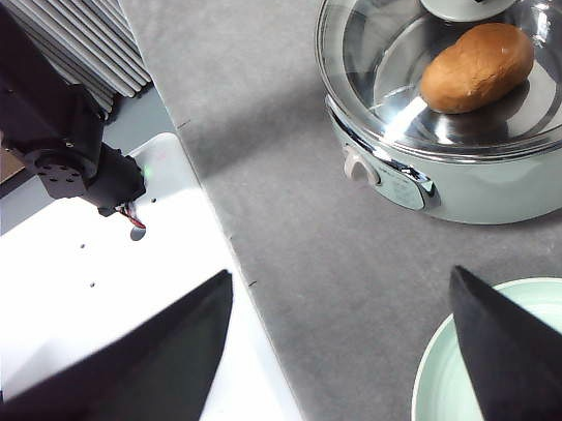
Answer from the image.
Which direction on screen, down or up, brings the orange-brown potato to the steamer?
Down
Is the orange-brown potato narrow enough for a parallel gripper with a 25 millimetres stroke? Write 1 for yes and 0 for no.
0
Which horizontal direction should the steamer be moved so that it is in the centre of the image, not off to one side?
Left
